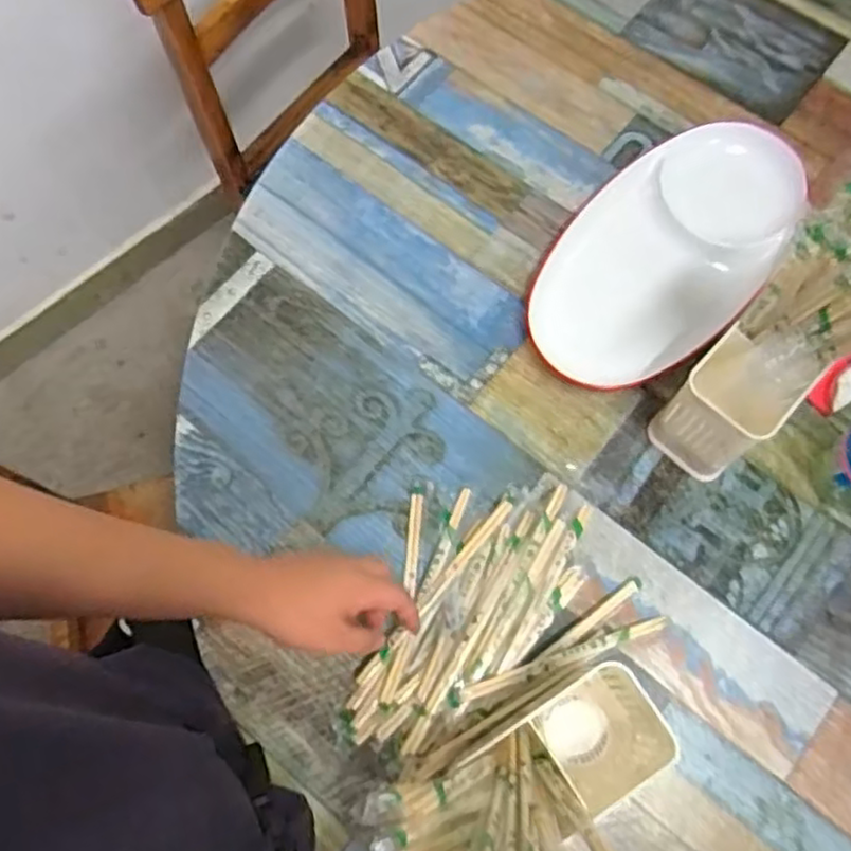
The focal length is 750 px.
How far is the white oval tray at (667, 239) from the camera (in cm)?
70.8
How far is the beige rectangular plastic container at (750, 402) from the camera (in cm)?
62.2
